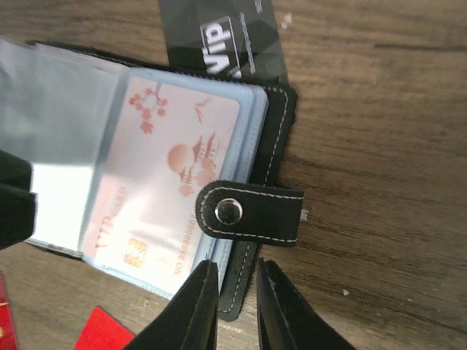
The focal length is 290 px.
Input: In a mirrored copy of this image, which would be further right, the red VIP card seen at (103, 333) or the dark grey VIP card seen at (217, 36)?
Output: the red VIP card
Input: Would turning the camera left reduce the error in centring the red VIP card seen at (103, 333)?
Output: yes
